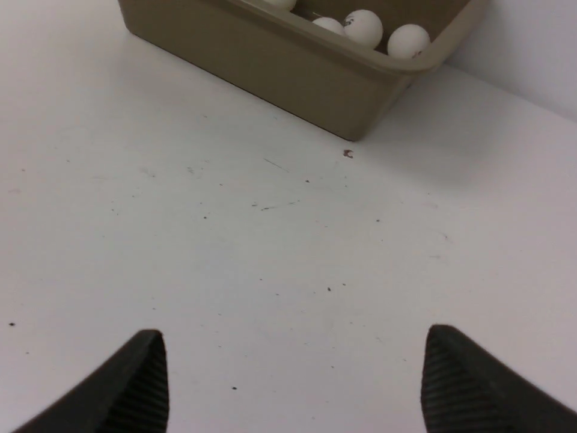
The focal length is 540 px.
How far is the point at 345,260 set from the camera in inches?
14.16

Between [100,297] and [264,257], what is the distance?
4.01 inches

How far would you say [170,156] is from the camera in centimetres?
39.5

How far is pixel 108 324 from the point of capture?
0.968ft

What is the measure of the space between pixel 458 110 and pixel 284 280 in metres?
0.28

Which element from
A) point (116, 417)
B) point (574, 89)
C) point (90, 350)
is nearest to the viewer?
point (116, 417)

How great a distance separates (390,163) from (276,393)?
222mm

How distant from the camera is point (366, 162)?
43.4 centimetres

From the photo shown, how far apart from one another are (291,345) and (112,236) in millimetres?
129

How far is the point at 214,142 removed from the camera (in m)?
0.41

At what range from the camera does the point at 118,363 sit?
0.10 m

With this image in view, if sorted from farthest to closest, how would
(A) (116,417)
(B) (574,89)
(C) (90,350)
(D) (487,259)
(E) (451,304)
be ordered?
(B) (574,89) > (D) (487,259) > (E) (451,304) > (C) (90,350) > (A) (116,417)

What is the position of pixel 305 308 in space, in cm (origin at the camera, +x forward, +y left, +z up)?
(32.7, -1.0, -5.5)

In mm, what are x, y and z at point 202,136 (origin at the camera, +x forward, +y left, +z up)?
(417, 66, 61)

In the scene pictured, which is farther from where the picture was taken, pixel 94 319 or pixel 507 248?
pixel 507 248

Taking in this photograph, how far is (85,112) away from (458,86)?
0.35m

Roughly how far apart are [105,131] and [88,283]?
136 millimetres

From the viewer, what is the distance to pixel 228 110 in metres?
0.45

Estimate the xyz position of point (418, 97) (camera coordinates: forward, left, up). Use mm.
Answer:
(517, -122, 112)

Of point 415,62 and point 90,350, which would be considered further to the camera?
point 415,62

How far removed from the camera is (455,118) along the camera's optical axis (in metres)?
0.50

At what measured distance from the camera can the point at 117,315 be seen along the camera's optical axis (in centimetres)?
30.0

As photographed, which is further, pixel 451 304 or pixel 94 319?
pixel 451 304
